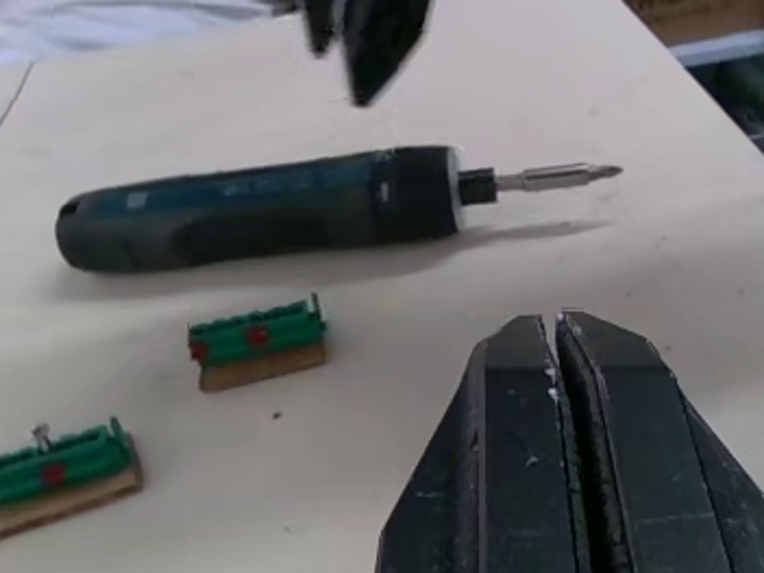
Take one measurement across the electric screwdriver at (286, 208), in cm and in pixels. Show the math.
Real span ≈ 23.4 cm
Edge pixels: (56, 235), (618, 170)
Span in the image = √((618 − 56)² + (235 − 170)²) = 566 px
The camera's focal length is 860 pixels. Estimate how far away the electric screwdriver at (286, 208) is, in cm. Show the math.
Distance = focal length × real span / span in the image = 860 × 23.4 / 566 = 35.6 cm
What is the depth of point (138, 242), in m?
0.35
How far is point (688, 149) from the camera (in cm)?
38.2
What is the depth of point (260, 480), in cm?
25.9
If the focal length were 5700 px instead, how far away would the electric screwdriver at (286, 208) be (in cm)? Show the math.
Distance = focal length × real span / span in the image = 5700 × 23.4 / 566 = 235.7 cm
